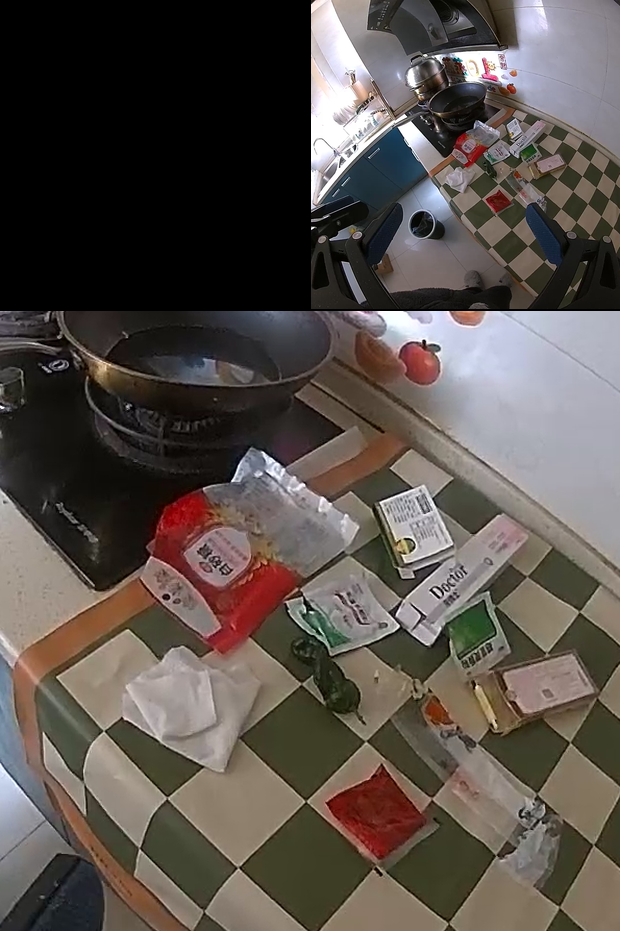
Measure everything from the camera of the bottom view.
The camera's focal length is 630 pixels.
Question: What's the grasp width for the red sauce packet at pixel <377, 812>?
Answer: Approx. 6.9 centimeters

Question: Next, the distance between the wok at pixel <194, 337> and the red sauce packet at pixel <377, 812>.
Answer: Approx. 61.4 centimeters

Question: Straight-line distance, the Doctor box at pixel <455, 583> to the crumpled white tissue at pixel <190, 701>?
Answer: Approx. 30.0 centimeters

